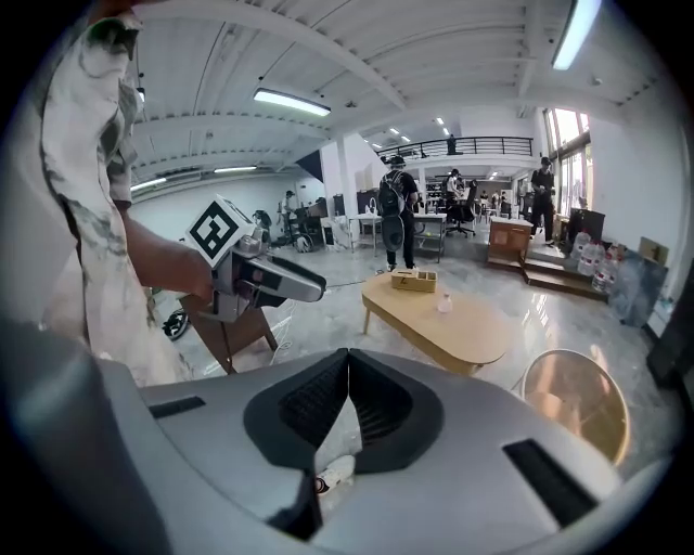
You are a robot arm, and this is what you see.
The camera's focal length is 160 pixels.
<question>Depth of the spot at pixel (306, 242) minus depth of the small container at (442, 304)?</question>
<answer>10.8 ft</answer>
<question>Depth of the spot at pixel (241, 157) minus depth of the spot at pixel (295, 126)?</question>
<answer>2.9 ft</answer>
<question>Depth of the spot at pixel (283, 130) minus depth of the spot at pixel (257, 295)?</question>
<answer>7.8 ft</answer>
<question>Depth of the spot at pixel (491, 240) minus depth of the spot at pixel (364, 333)?</question>
<answer>1.9 ft</answer>
<question>Measure the straight-line distance from the spot at pixel (491, 240) to the small container at (442, 304).</question>
<answer>6.8 ft</answer>
